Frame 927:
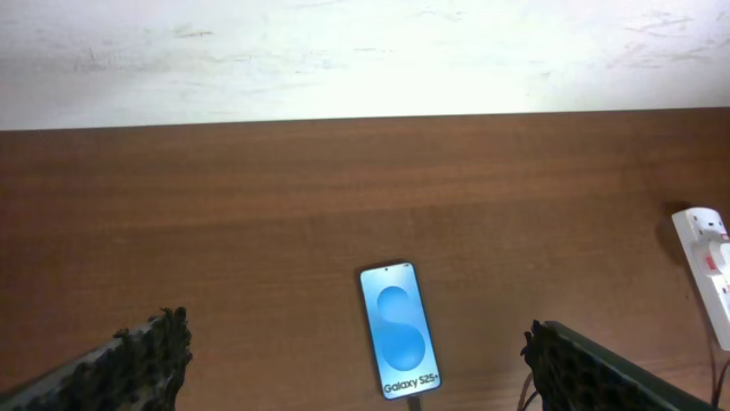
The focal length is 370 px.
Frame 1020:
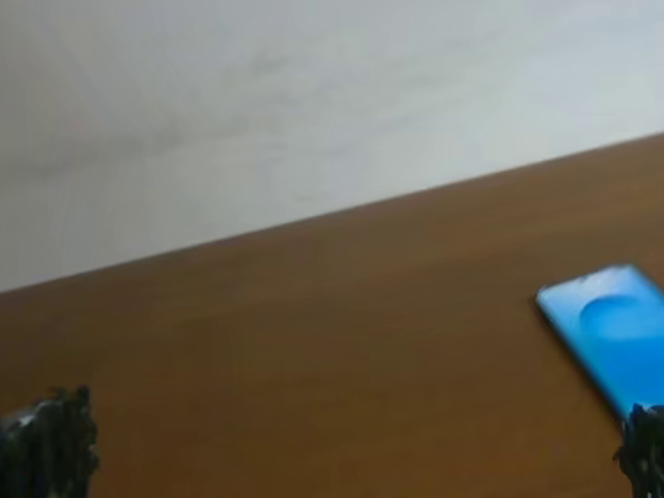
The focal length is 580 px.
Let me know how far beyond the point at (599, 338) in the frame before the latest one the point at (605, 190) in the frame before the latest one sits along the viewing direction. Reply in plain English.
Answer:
Roughly 8.0 centimetres.
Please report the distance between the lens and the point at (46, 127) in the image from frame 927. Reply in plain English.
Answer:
Approximately 49.4 centimetres.
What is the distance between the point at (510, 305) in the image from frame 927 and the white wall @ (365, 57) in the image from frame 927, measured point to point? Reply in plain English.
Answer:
Best guess: 37.5 centimetres.
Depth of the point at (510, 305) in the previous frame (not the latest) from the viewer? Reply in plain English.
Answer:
50.4 centimetres or so.
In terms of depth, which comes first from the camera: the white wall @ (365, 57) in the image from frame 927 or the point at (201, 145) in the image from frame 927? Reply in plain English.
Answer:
The white wall @ (365, 57) in the image from frame 927, by the look of it.
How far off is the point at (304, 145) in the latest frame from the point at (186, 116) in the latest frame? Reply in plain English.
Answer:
Best guess: 12.1 centimetres.
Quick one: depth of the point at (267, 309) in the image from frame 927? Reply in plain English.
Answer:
Around 46.1 centimetres.
